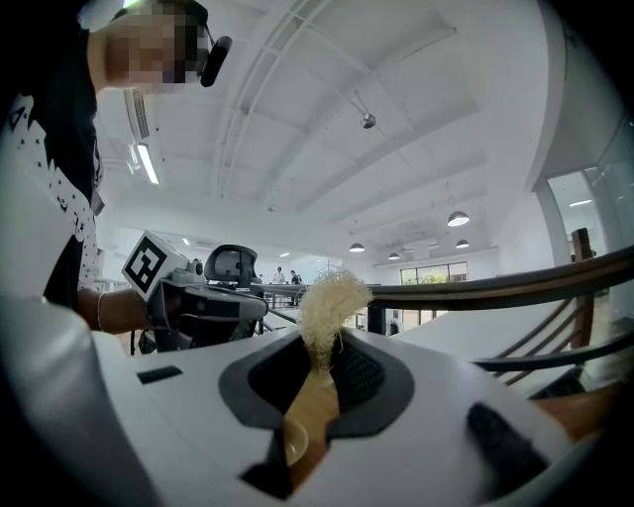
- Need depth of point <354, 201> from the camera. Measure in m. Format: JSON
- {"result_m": 4.81}
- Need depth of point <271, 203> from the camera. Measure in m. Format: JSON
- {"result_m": 4.64}
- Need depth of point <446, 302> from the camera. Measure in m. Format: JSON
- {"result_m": 0.32}
